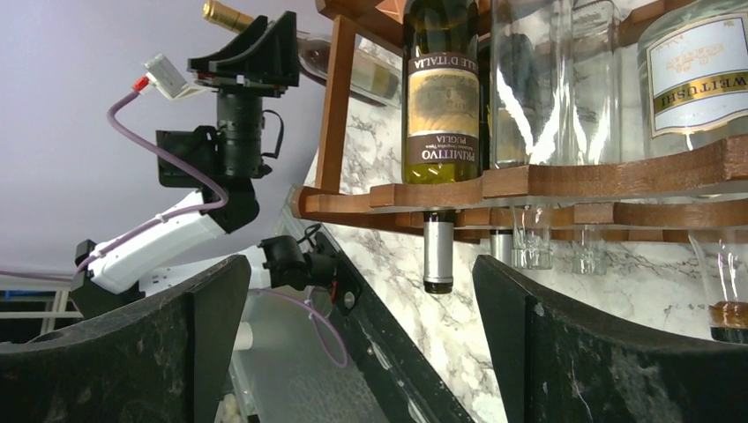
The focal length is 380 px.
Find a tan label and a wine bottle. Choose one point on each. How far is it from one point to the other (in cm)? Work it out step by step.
Tan label: at (443, 79), depth ≈ 34.2 cm
Wine bottle: at (440, 21), depth ≈ 35.3 cm
Difference in the image plane ≈ 5.8 cm
Depth difference = 35.3 − 34.2 = 1.1 cm
Straight-line distance = √(difference in the image plane² + depth difference²) = √(5.8² + 1.1²) = 5.9 cm
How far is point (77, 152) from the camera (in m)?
0.694
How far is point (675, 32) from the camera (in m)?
0.293
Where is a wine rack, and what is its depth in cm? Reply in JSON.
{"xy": [705, 171], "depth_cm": 13.7}
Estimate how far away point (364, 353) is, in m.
0.653
